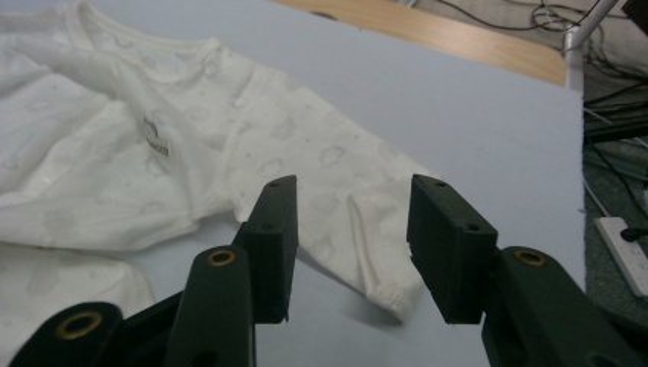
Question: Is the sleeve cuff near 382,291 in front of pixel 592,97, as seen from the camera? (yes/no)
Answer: Yes.

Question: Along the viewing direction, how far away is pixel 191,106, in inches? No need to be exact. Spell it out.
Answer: Ten inches.

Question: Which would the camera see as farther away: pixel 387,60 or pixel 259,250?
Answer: Pixel 387,60.

